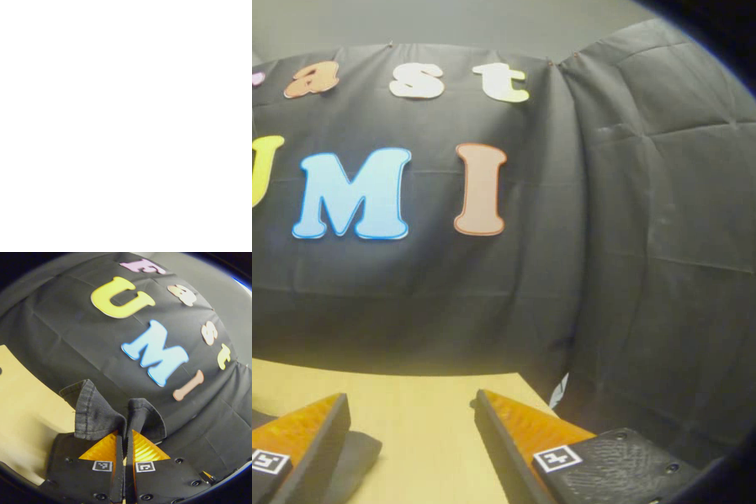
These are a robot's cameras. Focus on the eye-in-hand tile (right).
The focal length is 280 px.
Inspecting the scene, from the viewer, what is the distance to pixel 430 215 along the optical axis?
0.80 metres

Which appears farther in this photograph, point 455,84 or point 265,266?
point 455,84

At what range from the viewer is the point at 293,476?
0.04 m

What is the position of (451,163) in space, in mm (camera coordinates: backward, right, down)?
(-844, -146, -323)

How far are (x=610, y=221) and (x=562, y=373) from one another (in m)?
0.62

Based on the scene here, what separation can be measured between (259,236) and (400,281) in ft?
1.57

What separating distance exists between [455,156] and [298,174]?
50.3 centimetres

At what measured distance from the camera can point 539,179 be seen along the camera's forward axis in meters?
0.94

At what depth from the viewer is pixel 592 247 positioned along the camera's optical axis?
0.96 meters

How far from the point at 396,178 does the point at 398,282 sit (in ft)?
1.17

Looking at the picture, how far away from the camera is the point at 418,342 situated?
2.447 ft

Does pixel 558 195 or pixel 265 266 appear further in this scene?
pixel 558 195

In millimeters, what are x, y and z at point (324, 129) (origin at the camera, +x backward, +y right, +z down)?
(-696, -530, -494)

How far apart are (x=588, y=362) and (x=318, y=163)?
1131mm

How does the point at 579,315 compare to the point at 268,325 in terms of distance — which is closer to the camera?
the point at 268,325

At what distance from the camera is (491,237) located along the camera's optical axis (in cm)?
86.4

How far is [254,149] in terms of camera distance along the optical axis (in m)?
0.60

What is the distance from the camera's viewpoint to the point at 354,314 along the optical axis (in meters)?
0.68

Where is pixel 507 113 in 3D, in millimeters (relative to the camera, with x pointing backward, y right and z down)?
(-955, 65, -597)

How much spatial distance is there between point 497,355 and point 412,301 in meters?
0.34

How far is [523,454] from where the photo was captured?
80 mm
